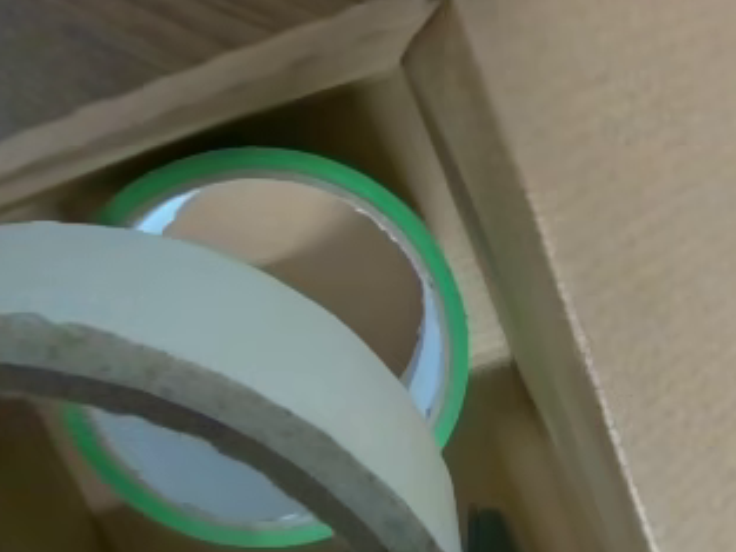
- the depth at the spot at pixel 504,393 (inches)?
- ~8.8in
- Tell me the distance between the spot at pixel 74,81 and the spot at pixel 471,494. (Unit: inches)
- ~6.4in
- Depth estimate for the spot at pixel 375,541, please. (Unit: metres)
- ~0.073m
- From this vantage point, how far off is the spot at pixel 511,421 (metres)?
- ~0.225m
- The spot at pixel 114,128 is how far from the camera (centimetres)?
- ~21.0cm
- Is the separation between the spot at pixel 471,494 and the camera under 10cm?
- No
